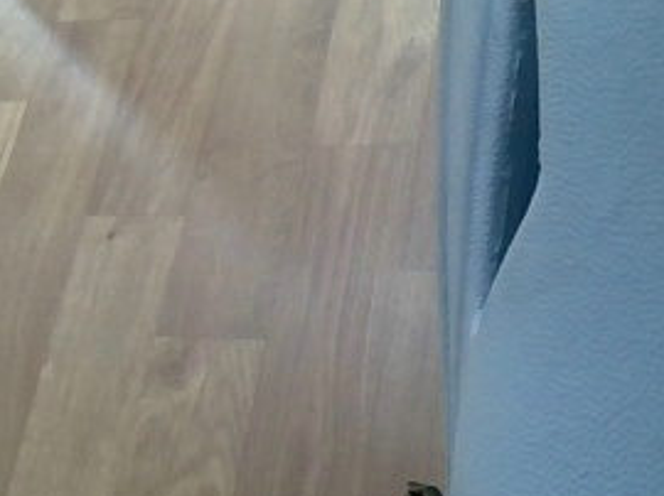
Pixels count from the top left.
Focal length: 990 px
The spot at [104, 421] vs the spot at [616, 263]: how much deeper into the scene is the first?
665 millimetres
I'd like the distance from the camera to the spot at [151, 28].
913 millimetres
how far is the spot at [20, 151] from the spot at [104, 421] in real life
290 millimetres
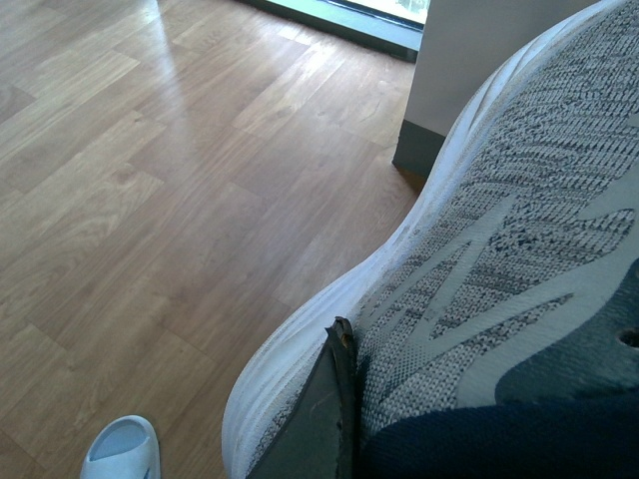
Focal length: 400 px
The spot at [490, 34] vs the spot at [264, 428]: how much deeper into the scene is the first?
42 millimetres
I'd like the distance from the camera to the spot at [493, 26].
130 millimetres
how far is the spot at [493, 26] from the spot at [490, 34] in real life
6 millimetres
